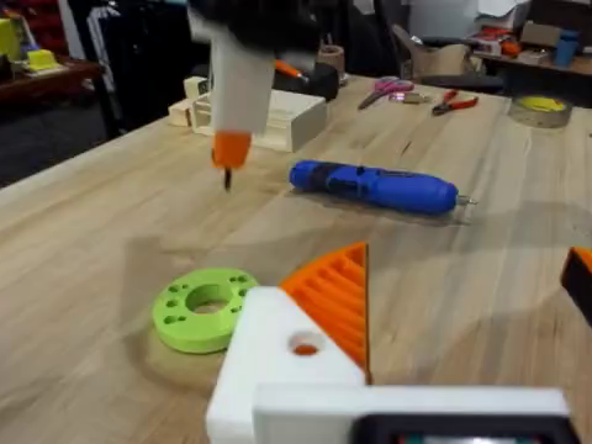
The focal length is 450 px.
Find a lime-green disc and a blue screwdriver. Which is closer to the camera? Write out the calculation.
Lime-green disc: pixel (196, 332), depth ≈ 34.6 cm
Blue screwdriver: pixel (398, 190), depth ≈ 51.4 cm
Depths: 34.6 < 51.4
Closer to the camera: lime-green disc
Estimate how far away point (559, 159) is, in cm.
67.5
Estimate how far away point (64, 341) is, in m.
0.36
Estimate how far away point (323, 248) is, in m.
0.47
